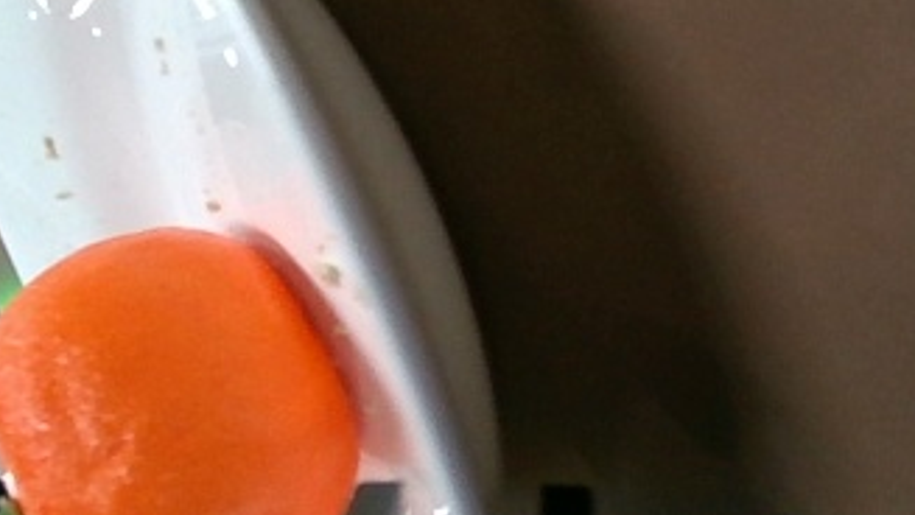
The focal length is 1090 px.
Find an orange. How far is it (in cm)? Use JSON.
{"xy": [166, 404], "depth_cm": 17.7}
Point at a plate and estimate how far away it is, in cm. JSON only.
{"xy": [141, 71], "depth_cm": 22.1}
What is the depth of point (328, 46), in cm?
14.8
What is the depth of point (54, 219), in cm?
26.8
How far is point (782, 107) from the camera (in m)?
0.105
